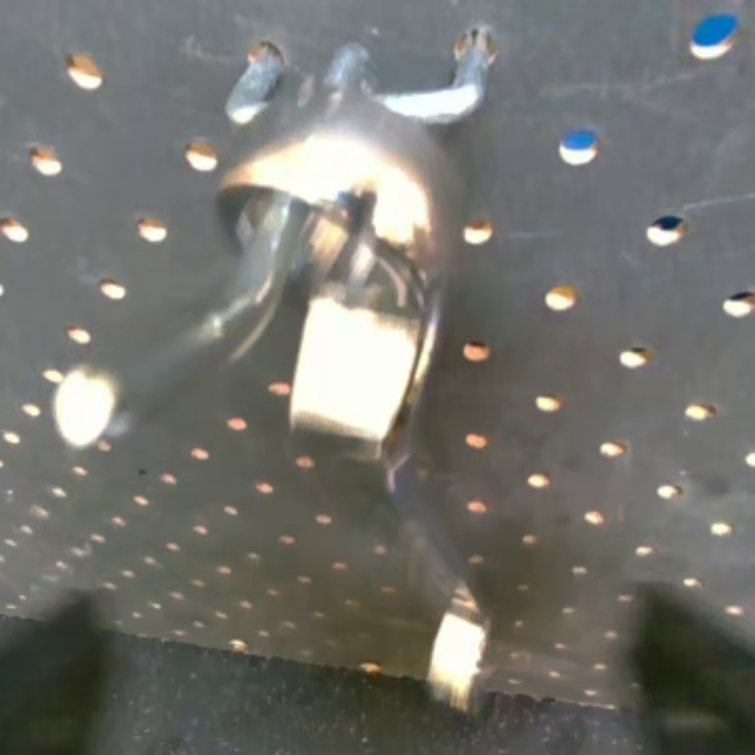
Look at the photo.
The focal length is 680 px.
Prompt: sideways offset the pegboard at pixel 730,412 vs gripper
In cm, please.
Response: 6.4 cm right.

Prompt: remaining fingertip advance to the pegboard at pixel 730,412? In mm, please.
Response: ~37 mm.

